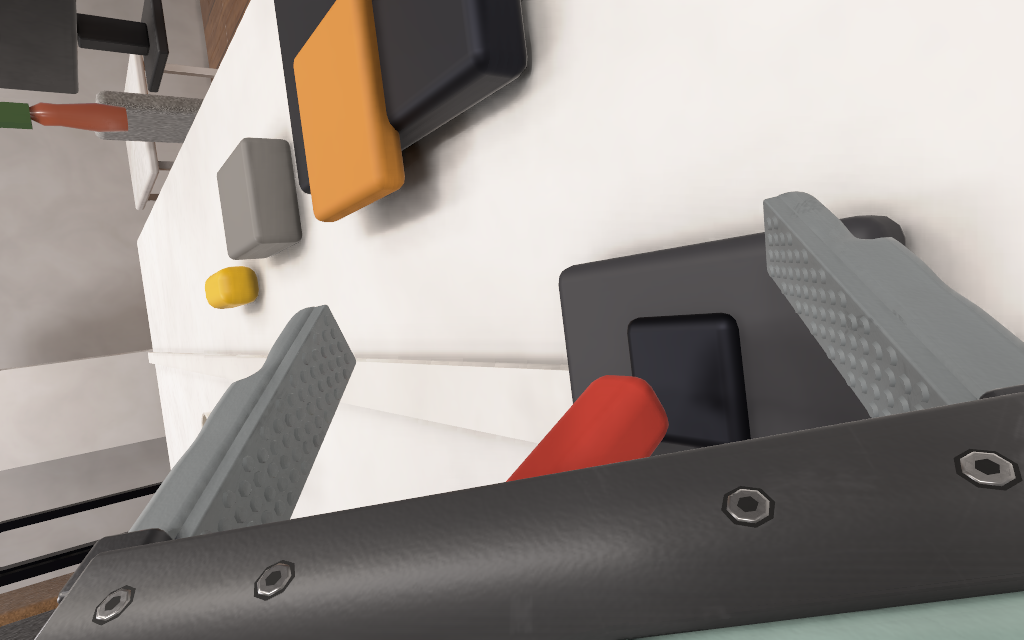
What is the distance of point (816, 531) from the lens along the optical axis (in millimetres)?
52

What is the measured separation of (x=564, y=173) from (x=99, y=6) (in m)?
5.412

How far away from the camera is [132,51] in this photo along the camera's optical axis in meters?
1.217

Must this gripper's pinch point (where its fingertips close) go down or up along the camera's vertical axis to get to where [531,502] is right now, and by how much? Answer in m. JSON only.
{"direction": "down", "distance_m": 0.028}

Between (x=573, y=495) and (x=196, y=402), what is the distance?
160.6 centimetres

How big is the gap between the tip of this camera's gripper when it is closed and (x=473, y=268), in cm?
22.4

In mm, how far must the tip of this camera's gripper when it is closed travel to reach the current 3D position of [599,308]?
104

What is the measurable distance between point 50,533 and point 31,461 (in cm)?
145.3

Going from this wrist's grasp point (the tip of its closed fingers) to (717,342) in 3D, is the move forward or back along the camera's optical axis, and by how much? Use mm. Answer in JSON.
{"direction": "forward", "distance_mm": 49}

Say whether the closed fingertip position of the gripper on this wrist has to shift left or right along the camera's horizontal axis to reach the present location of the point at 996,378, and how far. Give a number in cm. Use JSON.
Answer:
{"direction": "right", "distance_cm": 5.5}

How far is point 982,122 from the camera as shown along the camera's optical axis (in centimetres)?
16.0

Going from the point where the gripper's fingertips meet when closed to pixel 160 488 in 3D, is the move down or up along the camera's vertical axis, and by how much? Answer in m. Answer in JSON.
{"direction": "down", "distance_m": 0.039}

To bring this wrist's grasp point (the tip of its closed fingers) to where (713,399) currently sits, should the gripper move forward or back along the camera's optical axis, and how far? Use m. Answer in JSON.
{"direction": "forward", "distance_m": 0.053}

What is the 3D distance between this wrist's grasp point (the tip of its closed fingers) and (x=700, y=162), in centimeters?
11.7

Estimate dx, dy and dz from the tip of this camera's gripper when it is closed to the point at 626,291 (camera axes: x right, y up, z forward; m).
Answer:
(0.039, 0.003, 0.086)

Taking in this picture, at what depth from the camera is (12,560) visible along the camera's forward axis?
3851mm

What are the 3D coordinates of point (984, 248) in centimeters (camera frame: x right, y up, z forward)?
(13.0, 2.0, 16.3)

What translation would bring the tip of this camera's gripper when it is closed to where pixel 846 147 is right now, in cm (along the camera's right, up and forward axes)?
(9.9, 4.7, 3.6)

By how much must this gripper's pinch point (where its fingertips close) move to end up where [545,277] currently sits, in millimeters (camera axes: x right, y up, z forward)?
(11, 14, 165)

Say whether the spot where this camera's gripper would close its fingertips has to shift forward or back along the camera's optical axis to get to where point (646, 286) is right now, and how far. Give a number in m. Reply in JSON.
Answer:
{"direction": "forward", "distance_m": 0.077}
